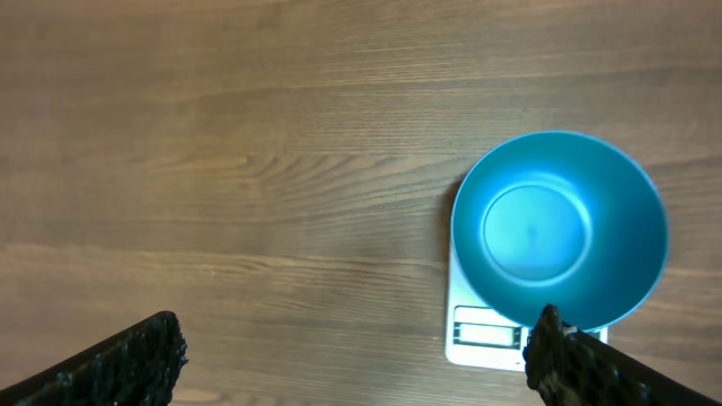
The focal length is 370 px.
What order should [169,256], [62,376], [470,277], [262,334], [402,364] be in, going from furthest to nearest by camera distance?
[169,256] → [262,334] → [402,364] → [470,277] → [62,376]

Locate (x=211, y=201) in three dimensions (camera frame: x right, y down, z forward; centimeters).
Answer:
(-18.8, -0.3, 45.8)

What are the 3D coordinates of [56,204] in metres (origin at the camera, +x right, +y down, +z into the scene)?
(-0.414, 0.002, 0.492)

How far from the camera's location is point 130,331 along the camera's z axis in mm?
79

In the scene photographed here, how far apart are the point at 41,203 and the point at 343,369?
0.466 metres

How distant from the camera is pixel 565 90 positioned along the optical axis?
16.10 inches

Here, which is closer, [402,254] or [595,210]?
[595,210]

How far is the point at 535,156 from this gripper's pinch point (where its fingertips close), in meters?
0.302

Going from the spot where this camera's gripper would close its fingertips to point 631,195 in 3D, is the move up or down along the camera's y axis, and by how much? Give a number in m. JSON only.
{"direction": "up", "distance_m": 0.040}

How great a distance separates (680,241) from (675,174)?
71mm

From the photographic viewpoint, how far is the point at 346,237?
427 millimetres

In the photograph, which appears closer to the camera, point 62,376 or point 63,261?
point 62,376

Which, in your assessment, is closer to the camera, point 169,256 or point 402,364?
point 402,364

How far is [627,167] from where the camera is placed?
0.979 feet

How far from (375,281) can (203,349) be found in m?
0.223

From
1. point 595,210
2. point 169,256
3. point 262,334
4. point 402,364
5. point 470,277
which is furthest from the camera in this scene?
point 169,256

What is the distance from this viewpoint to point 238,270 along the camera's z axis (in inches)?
17.38

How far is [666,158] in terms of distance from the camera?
0.385 m

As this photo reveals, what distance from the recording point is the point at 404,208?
0.421m

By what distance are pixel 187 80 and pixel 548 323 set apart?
0.520 m

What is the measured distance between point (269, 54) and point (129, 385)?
46.2 centimetres

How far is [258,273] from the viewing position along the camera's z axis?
1.435 ft

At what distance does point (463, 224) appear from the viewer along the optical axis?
0.344m

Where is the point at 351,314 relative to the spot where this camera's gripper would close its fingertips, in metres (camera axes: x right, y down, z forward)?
(-0.011, 0.092, 0.320)

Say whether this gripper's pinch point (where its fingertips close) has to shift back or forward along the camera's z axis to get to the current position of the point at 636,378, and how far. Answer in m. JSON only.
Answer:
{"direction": "back", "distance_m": 0.032}

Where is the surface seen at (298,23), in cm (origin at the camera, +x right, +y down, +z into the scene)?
(-8.2, -23.2, 47.0)

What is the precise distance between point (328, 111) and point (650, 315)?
16.22 inches
